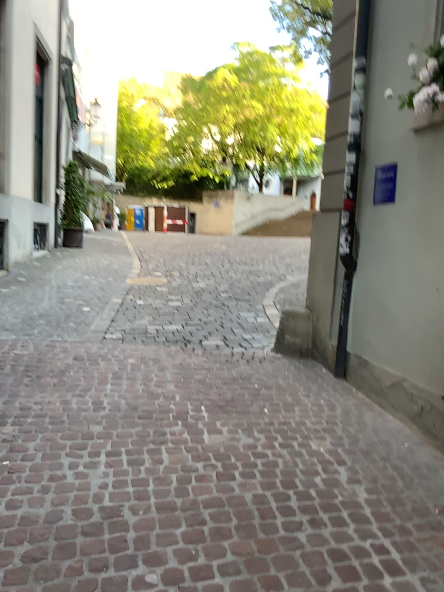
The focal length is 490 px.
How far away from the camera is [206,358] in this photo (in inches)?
176

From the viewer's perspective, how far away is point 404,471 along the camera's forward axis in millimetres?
2697

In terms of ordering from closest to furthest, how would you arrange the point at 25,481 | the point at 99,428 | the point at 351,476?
the point at 25,481 → the point at 351,476 → the point at 99,428

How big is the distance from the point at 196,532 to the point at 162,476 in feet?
1.51

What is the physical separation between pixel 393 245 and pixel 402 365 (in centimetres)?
84

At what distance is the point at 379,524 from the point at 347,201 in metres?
2.60

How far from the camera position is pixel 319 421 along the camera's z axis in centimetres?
327

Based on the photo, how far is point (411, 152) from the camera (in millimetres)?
3260

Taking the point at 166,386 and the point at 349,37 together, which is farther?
the point at 349,37

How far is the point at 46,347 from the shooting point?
4.57 m

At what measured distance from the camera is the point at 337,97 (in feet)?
14.0

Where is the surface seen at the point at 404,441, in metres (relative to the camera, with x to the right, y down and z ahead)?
(1.14, 0.94, 3.05)

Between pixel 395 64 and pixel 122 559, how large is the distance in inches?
137

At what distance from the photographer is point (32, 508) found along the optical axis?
222 centimetres

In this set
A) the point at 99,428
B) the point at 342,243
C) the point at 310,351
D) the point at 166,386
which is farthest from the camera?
the point at 310,351

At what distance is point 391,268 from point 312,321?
3.97 ft

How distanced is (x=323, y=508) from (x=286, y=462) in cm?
43

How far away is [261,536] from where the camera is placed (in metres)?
2.09

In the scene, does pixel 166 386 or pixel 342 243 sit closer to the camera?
pixel 166 386

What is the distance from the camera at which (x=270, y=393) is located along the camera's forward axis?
12.2ft

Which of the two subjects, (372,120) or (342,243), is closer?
(372,120)

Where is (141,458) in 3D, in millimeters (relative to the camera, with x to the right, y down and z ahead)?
(-436, 918, 2676)

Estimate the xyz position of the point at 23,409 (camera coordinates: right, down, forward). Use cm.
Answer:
(-131, 79, 324)
